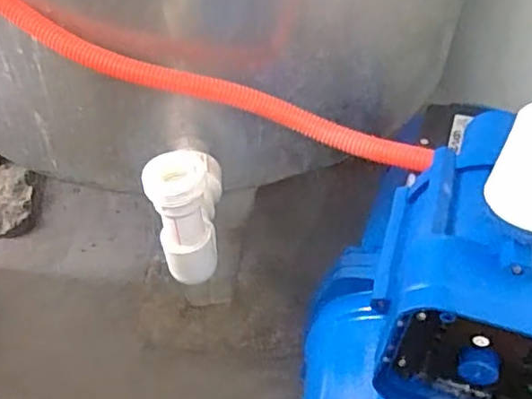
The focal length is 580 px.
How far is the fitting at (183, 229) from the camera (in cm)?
48.1
